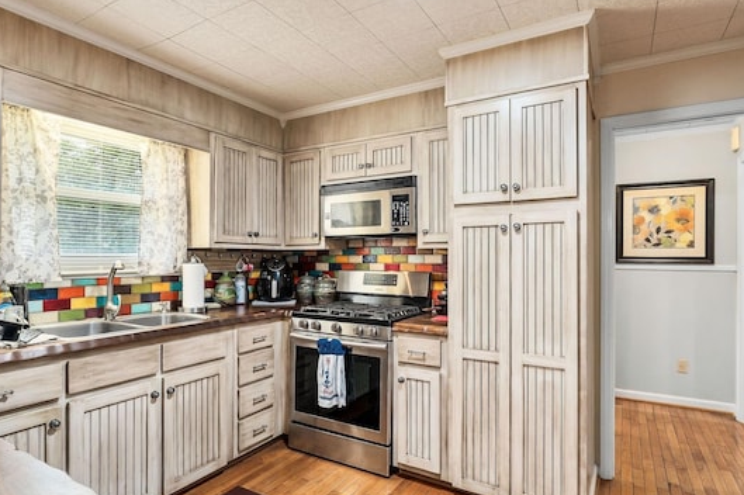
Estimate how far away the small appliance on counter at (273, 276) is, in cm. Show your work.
Edge pixels: (274, 255), (274, 302)
Actual size ≈ 36.1 cm
Size in pixels = 302 - 255 = 47 px
Focal length ≈ 440 px
Depth = focal length * actual size / size in pixels = 440 * 36.1 / 47 = 338.0 cm
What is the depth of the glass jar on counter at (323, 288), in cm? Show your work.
Edge pixels: (324, 273), (324, 304)
Actual size ≈ 23.8 cm
Size in pixels = 304 - 273 = 31 px
Depth = focal length * actual size / size in pixels = 440 * 23.8 / 31 = 337.8 cm
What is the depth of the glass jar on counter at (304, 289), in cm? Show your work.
Edge pixels: (306, 273), (304, 305)
Actual size ≈ 25.4 cm
Size in pixels = sqrt((306 - 304)^2 + (305 - 273)^2) = 32 px
Depth = focal length * actual size / size in pixels = 440 * 25.4 / 32 = 349.2 cm
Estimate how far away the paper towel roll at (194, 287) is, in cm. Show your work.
Edge pixels: (194, 262), (192, 312)
Actual size ≈ 32.2 cm
Size in pixels = sqrt((194 - 192)^2 + (312 - 262)^2) = 50 px
Depth = focal length * actual size / size in pixels = 440 * 32.2 / 50 = 283.4 cm
